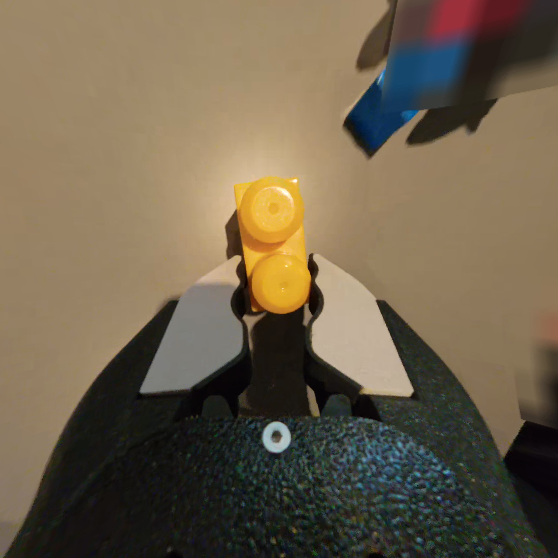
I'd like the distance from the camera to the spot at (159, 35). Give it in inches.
5.6in
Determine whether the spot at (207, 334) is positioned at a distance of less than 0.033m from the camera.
No
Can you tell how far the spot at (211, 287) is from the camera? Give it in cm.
10.1cm
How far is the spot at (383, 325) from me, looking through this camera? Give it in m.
0.084m
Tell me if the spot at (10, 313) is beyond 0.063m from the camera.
Yes
